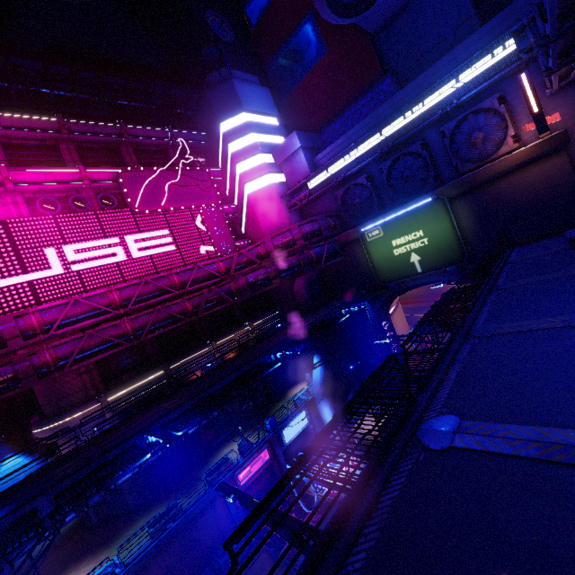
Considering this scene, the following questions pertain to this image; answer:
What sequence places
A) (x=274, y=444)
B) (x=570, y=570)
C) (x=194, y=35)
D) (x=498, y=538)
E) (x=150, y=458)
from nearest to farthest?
(x=570, y=570) < (x=498, y=538) < (x=150, y=458) < (x=274, y=444) < (x=194, y=35)

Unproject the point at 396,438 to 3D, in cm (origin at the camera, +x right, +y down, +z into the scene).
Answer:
(217, 301, 571)

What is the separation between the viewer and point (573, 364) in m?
6.01

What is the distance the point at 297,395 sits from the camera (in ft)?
96.3

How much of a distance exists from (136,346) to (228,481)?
1354 centimetres

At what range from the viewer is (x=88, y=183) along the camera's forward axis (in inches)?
986

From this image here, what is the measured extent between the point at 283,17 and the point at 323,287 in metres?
33.7

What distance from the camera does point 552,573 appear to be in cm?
302

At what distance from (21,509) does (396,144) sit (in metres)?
30.9

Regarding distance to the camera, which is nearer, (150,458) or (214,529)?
(150,458)

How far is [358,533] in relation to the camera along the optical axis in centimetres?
427

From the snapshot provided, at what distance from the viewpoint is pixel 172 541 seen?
18.5 metres

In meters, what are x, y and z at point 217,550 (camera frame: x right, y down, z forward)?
(-4.71, 17.78, 19.45)

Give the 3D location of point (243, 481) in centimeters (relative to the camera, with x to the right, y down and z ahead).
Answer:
(-342, 1490, 2212)

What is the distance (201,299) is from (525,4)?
31.1m

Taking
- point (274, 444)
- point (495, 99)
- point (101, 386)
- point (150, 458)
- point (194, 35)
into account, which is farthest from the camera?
point (194, 35)

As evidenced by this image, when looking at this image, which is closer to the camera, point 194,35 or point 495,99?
point 495,99

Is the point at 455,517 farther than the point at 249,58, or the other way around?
the point at 249,58

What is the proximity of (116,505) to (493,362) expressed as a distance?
28659 millimetres

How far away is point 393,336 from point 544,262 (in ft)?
29.0

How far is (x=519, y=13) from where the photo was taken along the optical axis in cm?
1892

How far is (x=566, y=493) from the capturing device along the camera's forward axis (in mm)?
3705

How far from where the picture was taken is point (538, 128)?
52.5 ft
